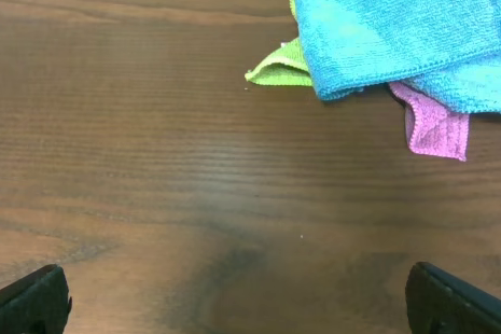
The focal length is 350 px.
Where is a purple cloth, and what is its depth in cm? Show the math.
Position in the image: (436, 126)
Edges: (413, 150), (437, 102)
Size in the image = √((437 - 413)² + (150 - 102)²) = 54 px
Real size ≈ 3.3 cm
Distance from the camera = focal length × real size / size in the image = 350 × 3.3 / 54 = 21.4 cm
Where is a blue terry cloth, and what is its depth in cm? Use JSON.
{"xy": [397, 24], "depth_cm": 21.0}
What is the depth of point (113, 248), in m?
0.189
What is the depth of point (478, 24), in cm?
19.6
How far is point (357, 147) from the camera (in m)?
0.225
